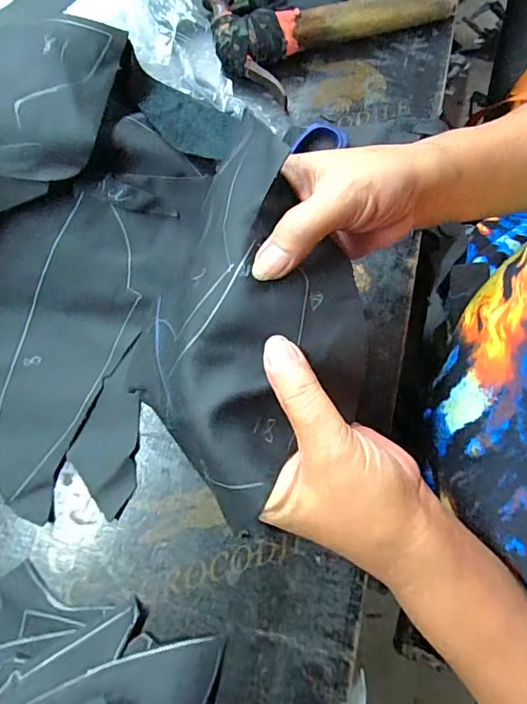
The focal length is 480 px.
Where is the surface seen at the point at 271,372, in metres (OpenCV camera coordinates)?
(0.005, 0.005, 0.243)

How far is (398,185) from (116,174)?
8.03 inches

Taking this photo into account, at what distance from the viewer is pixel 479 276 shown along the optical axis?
386 millimetres

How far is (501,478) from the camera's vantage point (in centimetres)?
28.8

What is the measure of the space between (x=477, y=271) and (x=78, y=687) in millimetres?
380

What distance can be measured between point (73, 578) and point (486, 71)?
1.385 meters

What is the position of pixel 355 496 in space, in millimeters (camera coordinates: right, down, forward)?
(42, 58, 229)

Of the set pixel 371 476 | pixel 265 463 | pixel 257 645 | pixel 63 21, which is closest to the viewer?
pixel 371 476

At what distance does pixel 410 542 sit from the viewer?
0.768 feet

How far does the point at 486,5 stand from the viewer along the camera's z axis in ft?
3.769

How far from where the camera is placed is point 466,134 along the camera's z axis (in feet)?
0.901

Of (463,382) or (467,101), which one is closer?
(463,382)

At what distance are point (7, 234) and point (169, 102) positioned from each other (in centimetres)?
15.1

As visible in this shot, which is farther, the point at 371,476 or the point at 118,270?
the point at 118,270

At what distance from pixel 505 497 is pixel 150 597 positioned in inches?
9.05

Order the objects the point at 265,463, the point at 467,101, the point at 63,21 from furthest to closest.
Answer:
the point at 467,101
the point at 63,21
the point at 265,463

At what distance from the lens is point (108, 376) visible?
373 mm

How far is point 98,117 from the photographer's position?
1.010 ft

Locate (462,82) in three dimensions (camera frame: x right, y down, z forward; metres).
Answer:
(0.539, -0.729, 1.131)

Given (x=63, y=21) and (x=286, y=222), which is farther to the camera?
(x=63, y=21)

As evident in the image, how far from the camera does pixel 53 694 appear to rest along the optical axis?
33.6 centimetres

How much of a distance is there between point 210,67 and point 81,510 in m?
0.345

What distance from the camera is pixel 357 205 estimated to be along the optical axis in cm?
23.2
